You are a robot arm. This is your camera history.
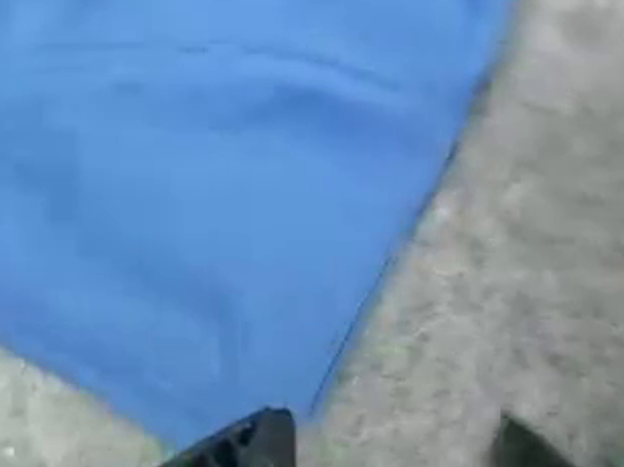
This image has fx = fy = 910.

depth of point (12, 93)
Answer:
approximately 212 mm
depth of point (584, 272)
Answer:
approximately 228 mm
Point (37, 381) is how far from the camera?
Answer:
approximately 225 mm
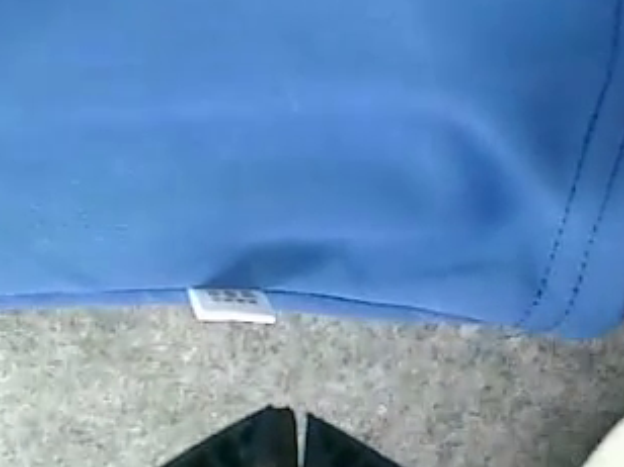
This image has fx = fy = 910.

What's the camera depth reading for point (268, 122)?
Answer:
approximately 164 mm
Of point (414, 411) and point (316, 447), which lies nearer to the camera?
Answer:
point (316, 447)
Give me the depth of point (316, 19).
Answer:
approximately 158 mm
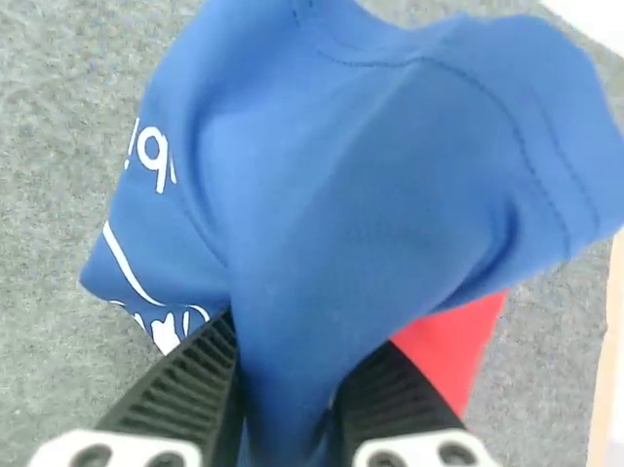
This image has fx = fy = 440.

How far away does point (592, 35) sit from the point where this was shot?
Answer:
approximately 452 mm
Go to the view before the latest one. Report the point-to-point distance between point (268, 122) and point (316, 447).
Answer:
approximately 63 mm
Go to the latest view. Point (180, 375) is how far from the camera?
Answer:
approximately 94 mm
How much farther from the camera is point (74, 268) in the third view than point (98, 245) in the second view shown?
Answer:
98 mm
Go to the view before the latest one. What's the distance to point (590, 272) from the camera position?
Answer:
approximately 171 mm
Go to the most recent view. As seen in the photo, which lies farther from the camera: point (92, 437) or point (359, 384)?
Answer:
point (359, 384)
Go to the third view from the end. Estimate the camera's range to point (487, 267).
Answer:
approximately 226 mm
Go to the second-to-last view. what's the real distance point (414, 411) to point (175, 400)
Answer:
approximately 57 mm
